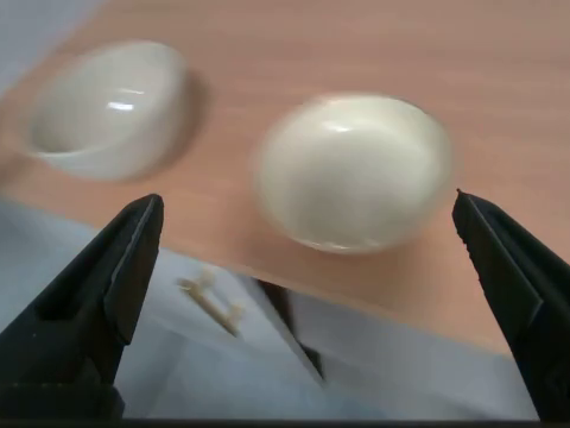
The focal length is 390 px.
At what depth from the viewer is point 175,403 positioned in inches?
38.84

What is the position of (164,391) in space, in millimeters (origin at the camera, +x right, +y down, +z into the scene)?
(-316, 466, 1006)

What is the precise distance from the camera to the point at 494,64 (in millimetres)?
332

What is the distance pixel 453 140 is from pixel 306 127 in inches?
4.56

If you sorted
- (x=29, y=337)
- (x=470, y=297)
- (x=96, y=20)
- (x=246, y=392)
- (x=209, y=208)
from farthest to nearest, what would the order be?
(x=246, y=392), (x=96, y=20), (x=209, y=208), (x=470, y=297), (x=29, y=337)

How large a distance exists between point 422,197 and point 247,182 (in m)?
0.144

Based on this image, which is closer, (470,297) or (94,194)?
(470,297)

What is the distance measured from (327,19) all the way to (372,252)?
30.5 centimetres

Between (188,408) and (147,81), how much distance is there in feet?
2.845

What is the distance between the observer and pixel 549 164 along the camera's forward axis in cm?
26.7

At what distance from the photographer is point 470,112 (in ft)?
1.020

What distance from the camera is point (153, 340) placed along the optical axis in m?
0.941

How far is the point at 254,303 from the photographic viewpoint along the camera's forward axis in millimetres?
455

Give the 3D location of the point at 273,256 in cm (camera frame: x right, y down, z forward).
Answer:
(-0.9, 3.2, 29.2)

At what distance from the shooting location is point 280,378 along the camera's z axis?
95.5cm

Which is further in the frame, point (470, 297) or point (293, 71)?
point (293, 71)

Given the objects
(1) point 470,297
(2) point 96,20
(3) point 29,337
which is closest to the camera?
(3) point 29,337

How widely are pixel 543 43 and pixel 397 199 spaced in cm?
20.1

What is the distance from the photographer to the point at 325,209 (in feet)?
0.961

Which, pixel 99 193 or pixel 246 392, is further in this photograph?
pixel 246 392

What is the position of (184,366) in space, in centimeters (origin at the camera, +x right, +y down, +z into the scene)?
(-26.7, 40.7, 102.5)

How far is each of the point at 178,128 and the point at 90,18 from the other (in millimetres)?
373

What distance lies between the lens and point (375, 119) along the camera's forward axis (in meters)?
0.319
